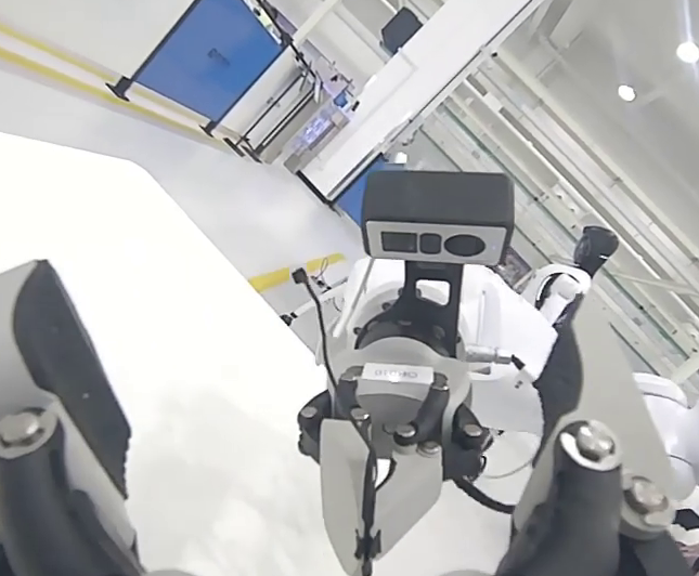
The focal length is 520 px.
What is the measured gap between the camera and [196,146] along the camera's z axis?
13.556 ft

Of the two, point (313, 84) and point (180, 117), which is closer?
point (180, 117)

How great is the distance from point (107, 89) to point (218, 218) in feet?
3.924

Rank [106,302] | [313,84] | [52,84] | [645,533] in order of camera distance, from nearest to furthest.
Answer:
[645,533] < [106,302] < [52,84] < [313,84]

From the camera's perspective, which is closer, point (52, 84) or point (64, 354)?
point (64, 354)

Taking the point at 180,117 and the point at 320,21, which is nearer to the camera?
the point at 180,117

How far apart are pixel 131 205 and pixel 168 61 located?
341.1 centimetres

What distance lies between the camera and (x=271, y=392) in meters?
0.600

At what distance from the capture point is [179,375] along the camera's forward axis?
48.0cm

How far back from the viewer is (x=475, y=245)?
0.758ft

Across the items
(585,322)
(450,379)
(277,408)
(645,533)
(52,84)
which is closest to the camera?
(645,533)

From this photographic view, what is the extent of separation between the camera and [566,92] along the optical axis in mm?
5453

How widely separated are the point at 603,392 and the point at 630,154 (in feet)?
20.165

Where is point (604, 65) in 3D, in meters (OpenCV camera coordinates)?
(2.468, -2.163, 5.063)

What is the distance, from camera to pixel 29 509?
0.066 metres

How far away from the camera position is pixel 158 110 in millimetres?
3897

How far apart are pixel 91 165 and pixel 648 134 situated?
5782 mm

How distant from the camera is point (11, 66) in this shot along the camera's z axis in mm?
2398

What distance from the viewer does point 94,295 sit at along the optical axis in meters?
0.461

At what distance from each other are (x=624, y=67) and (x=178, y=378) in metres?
5.631

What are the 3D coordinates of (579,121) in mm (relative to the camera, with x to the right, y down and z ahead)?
(2373, -1723, 5434)

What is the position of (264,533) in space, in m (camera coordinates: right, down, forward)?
(-0.068, 0.199, 0.415)

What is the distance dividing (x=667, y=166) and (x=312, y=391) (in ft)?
18.940
